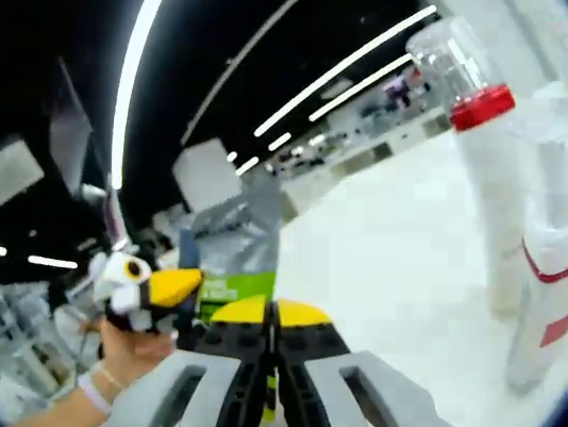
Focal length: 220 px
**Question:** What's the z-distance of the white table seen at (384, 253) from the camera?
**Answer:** 249 mm

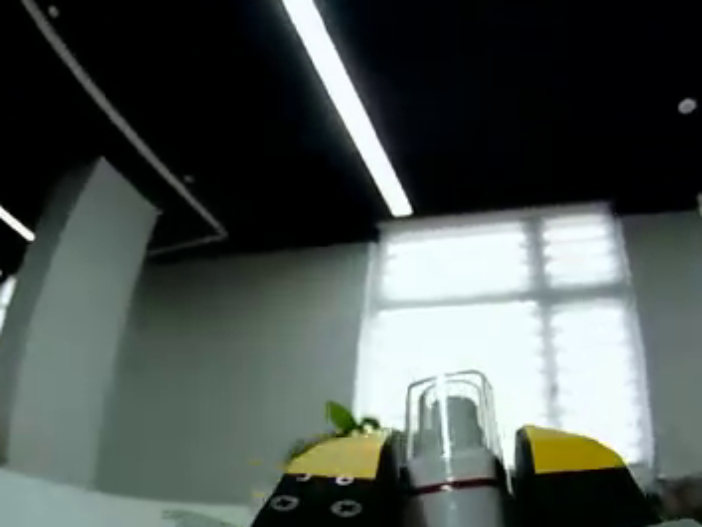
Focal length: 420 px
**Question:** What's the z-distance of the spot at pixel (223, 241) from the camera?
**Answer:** 3672 mm

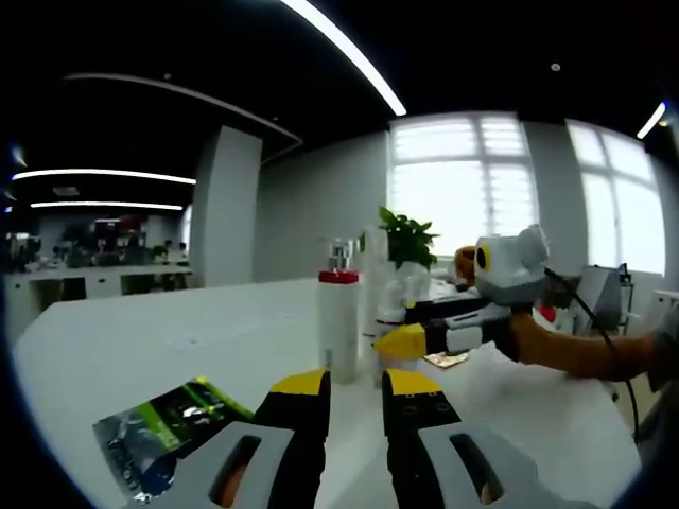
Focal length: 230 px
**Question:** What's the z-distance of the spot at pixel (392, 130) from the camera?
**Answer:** 2433 mm

